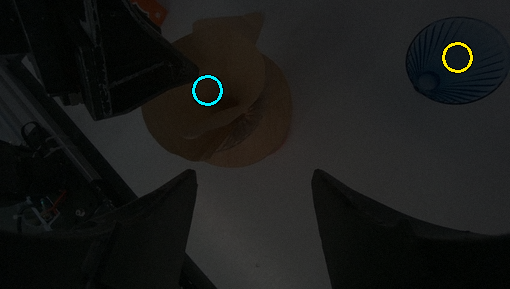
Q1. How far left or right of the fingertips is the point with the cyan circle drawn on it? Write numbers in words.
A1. four centimetres left

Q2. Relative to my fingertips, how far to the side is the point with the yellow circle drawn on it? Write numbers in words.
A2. twenty-three centimetres right

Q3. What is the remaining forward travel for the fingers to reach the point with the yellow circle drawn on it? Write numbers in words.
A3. eighteen centimetres

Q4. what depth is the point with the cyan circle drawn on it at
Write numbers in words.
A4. twenty-three centimetres

